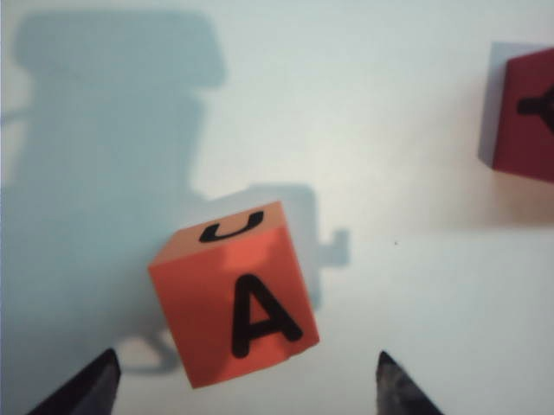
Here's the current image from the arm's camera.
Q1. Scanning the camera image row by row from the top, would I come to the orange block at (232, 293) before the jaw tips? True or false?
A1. true

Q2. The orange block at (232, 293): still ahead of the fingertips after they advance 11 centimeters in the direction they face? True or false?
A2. false

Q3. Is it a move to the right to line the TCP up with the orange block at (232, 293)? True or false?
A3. false

